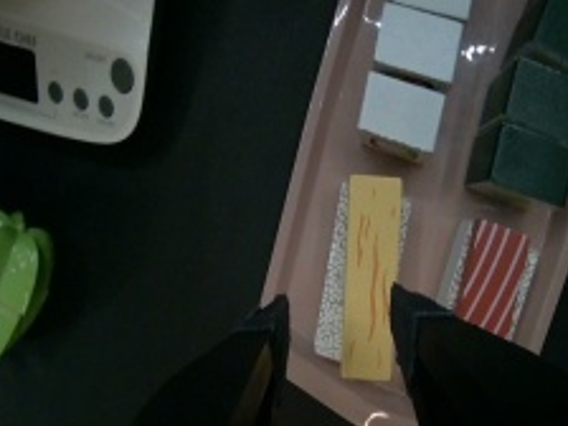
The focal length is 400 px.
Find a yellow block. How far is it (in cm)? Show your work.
Pixel: (368, 272)
Edge pixels: (347, 277), (395, 279)
Span in the image = √((395 - 347)² + (279 - 277)²) = 48 px
Real span ≈ 2.4 cm
Distance = focal length × real span / span in the image = 400 × 2.4 / 48 = 20.0 cm
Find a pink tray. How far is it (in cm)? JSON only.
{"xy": [320, 232], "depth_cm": 22.9}
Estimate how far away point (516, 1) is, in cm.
20.9
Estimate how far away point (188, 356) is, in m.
0.243
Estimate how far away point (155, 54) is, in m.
0.220
